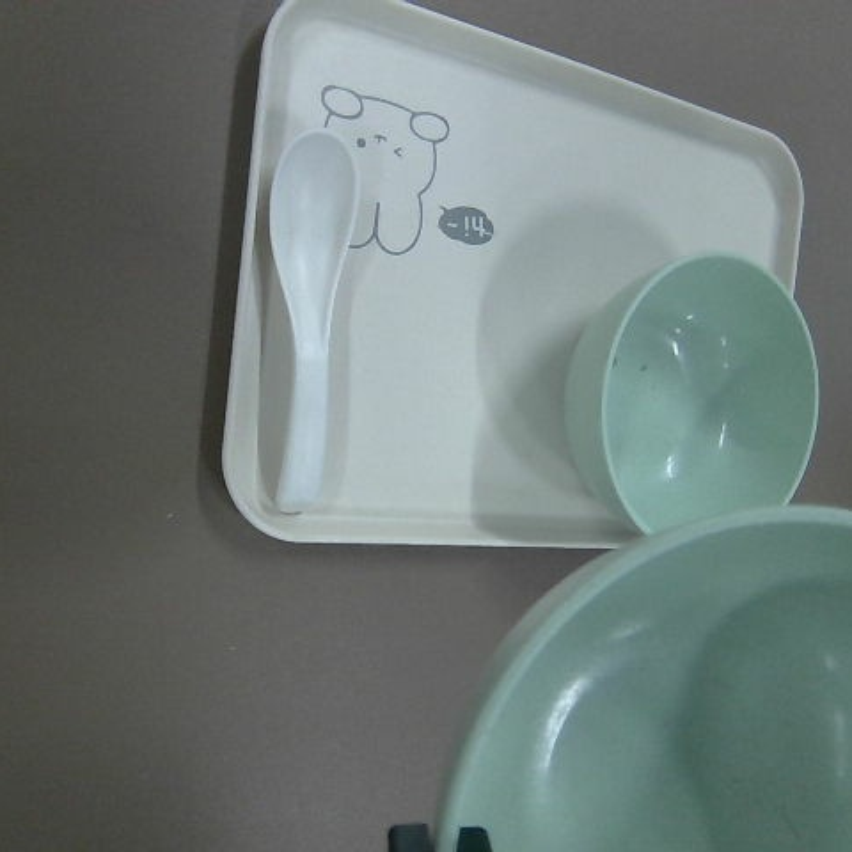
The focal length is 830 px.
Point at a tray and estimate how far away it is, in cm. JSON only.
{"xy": [531, 178], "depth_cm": 38.2}
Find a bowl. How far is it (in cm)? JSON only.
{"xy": [693, 371], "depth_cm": 41.7}
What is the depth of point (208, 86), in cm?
31.5
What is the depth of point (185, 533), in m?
0.321
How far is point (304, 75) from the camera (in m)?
0.330
